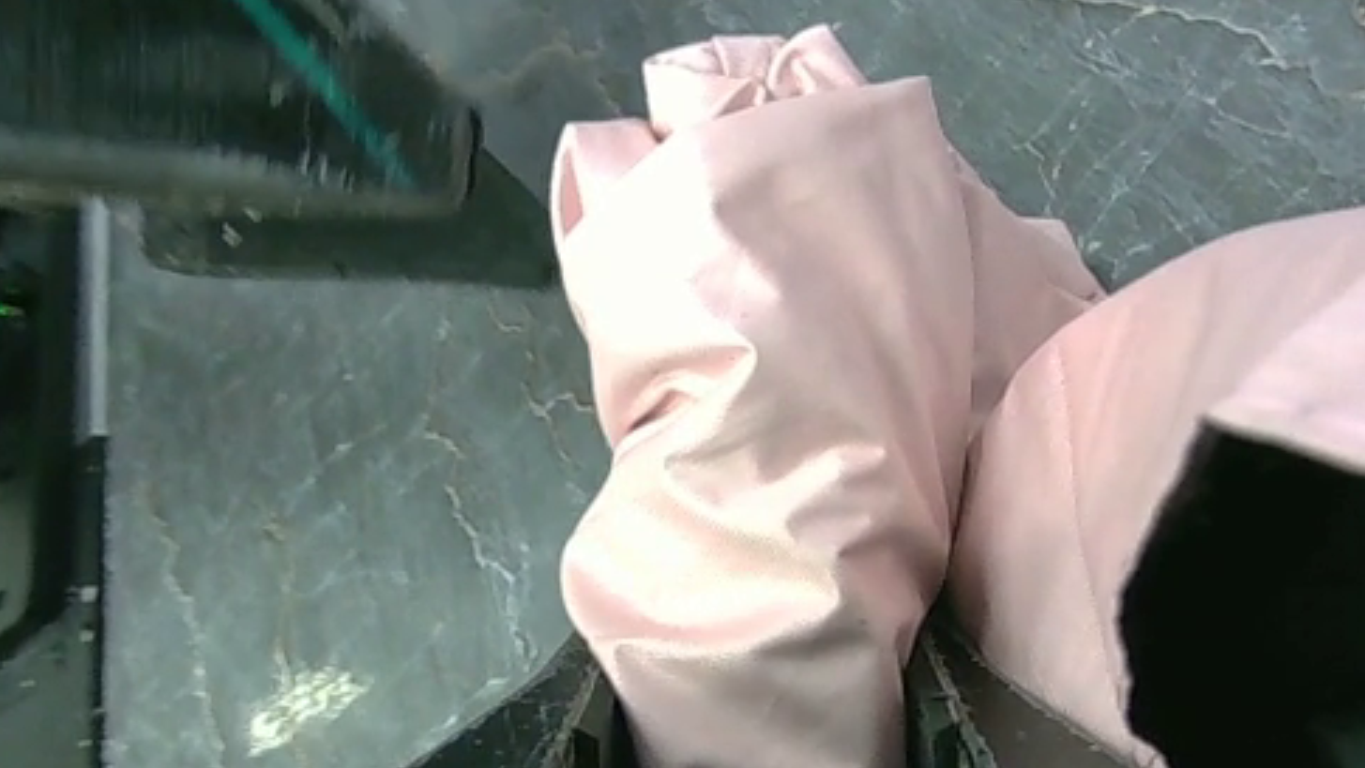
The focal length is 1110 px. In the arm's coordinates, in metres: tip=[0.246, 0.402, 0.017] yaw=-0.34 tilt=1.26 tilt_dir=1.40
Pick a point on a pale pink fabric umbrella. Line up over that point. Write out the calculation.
Pale pink fabric umbrella: at (806, 296)
Where the gripper would land: (770, 615)
Gap right in the picture ≈ 0.025 m
Gap up in the picture ≈ 0.025 m
Picture right, in the arm's axes = (cos(yaw), sin(yaw)) = (cos(-0.34), sin(-0.34)) = (0.943, -0.333)
Picture up, in the arm's axes = (-sin(yaw), cos(yaw)) = (0.333, 0.943)
Move = gap right × picture right + gap up × picture up = 0.025 × (0.943, -0.333) + 0.025 × (0.333, 0.943) = (0.032, 0.015) m
Goal = tip + move = (0.246, 0.402) + (0.032, 0.015) = (0.278, 0.417) m
Distance to move = √(0.032² + 0.015²) = 0.035 m
Already lined up (within 0.02 m)? 0.035 ≥ 0.02, so no
